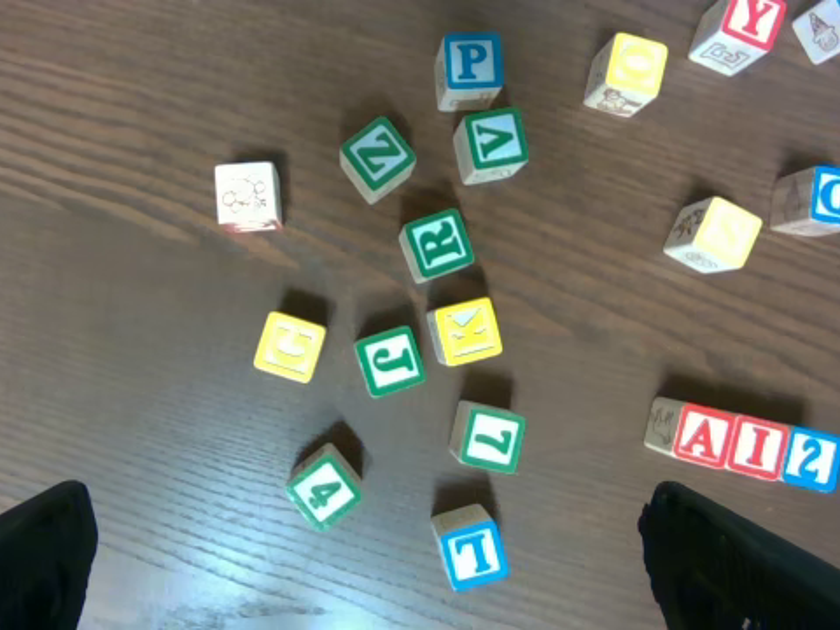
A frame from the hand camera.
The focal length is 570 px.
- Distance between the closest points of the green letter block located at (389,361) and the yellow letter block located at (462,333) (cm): 0.9
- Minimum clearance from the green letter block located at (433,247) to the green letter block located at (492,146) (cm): 2.2
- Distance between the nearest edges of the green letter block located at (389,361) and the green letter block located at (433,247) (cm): 2.4
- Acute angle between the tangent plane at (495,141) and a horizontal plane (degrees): 0
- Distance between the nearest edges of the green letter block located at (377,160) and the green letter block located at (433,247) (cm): 2.2
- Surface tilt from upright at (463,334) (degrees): 87
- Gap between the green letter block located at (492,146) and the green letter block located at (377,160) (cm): 2.7
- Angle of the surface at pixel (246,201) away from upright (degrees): 89
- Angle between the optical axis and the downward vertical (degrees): 8
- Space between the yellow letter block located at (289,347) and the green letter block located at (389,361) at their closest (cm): 1.6
